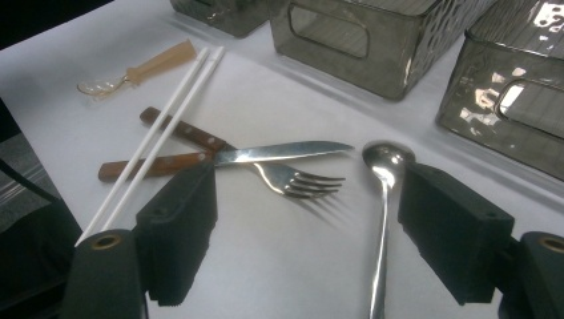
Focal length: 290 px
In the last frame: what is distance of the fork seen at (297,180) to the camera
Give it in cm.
roughly 21 cm
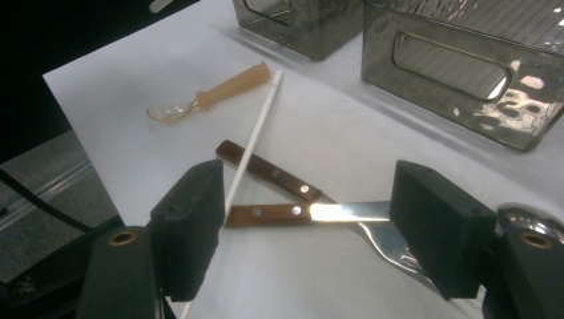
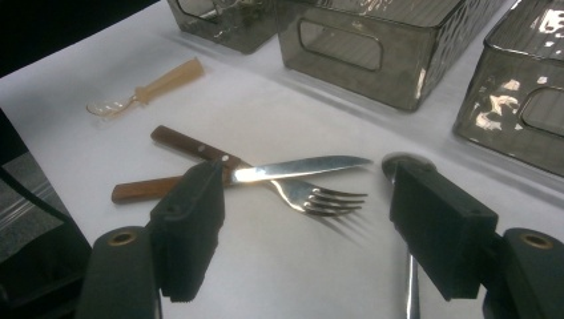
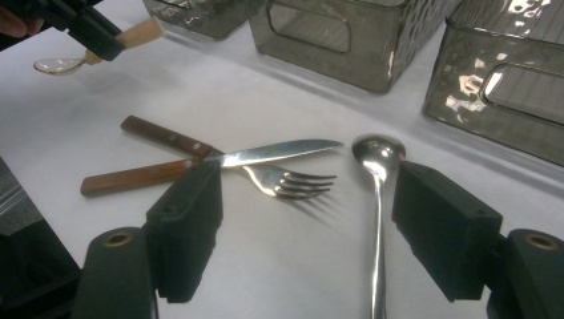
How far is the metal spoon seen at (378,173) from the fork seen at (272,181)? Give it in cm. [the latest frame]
roughly 8 cm
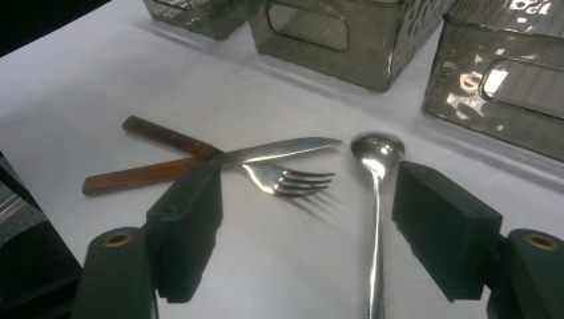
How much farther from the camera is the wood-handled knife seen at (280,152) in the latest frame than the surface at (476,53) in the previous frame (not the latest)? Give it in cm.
5 cm
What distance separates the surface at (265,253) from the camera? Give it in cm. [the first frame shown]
roughly 19 cm
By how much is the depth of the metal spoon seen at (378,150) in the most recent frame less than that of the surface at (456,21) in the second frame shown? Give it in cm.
11 cm
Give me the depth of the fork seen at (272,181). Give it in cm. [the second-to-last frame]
roughly 21 cm
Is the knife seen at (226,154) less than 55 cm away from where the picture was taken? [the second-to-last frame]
yes
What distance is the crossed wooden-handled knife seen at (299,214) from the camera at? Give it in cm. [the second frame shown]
roughly 19 cm
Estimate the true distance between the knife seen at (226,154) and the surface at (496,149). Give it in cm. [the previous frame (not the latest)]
roughly 19 cm
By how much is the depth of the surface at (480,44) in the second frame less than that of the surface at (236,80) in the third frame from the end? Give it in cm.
14 cm
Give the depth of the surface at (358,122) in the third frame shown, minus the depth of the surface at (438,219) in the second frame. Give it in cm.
17 cm
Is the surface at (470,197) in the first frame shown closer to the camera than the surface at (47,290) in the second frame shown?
yes
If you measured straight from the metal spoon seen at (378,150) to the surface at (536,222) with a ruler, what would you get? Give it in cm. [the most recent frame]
roughly 10 cm
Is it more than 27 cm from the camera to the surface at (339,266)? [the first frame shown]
no
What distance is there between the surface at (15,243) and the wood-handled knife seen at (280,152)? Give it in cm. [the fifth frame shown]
roughly 32 cm
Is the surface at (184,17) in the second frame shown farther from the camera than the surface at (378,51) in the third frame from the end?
yes
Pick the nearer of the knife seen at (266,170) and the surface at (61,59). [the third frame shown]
the knife seen at (266,170)
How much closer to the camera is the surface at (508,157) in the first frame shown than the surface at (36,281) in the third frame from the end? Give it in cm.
8 cm
